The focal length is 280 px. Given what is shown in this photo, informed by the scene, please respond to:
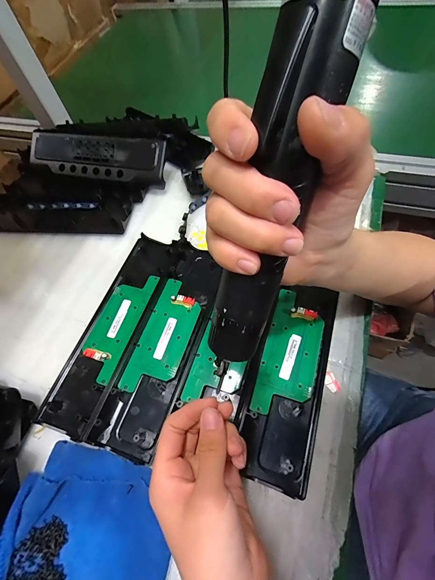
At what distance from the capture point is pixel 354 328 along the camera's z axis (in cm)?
31.9

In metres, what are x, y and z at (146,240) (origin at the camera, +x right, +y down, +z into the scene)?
(-0.098, -0.069, 0.391)

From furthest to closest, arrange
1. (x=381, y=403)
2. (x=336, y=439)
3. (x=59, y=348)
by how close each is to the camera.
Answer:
(x=381, y=403), (x=59, y=348), (x=336, y=439)

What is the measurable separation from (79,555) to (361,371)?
308 mm

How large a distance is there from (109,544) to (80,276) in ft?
0.97

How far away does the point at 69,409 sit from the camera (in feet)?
0.99

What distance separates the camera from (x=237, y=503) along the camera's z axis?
0.682ft

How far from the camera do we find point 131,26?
3.012 feet

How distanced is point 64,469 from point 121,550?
3.33 inches

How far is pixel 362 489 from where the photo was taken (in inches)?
14.79

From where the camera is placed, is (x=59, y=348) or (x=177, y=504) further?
(x=59, y=348)

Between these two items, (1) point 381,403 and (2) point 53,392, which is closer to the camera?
(2) point 53,392

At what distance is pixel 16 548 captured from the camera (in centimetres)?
24.1

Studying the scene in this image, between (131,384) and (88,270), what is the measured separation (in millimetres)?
182

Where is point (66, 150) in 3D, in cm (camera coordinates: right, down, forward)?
(-24.4, -22.5, 45.6)

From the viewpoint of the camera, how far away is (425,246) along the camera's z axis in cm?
28.6

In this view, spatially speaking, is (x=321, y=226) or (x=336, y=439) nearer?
(x=321, y=226)

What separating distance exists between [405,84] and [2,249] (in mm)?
813

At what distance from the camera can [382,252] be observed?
0.23m

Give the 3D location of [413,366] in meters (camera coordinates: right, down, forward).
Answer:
(0.703, 0.273, 1.015)

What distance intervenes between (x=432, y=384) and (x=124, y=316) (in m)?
1.12

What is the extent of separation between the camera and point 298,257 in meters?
0.17

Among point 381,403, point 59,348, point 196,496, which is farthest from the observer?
point 381,403
